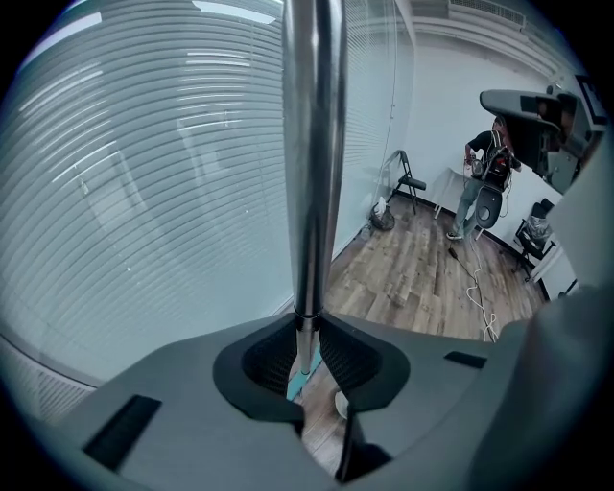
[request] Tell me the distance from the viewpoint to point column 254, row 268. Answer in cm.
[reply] 51.6 cm.
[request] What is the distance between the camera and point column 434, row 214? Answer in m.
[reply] 1.749 m.
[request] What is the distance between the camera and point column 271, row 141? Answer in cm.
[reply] 33.7 cm.
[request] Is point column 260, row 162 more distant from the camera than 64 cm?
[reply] No.
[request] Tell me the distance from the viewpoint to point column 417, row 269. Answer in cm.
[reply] 100.2 cm.
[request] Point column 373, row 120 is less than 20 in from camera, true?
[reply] No.
